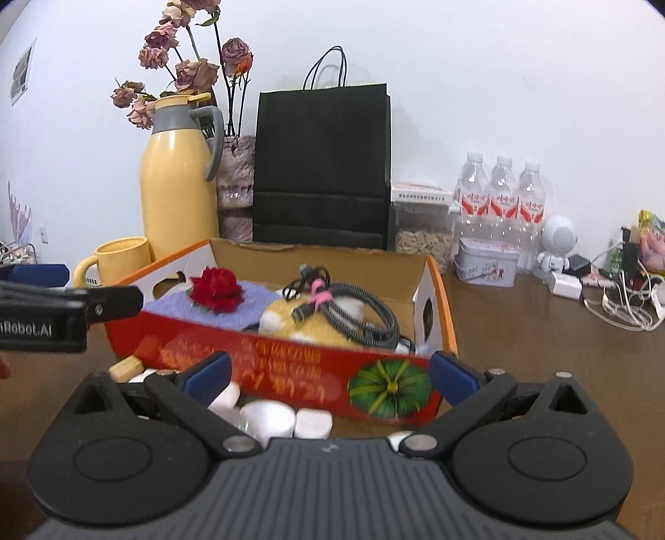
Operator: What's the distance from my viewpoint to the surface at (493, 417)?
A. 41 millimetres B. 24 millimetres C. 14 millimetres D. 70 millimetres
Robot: D
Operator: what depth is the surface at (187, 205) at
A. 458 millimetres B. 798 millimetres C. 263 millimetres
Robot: A
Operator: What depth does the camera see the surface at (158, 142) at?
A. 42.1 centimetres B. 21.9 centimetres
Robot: A
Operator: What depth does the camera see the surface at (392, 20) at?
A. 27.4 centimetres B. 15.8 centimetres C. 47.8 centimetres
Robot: C
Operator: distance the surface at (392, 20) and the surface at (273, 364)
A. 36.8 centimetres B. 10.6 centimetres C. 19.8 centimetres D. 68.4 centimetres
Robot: D
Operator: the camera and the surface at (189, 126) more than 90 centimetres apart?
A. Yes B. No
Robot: B
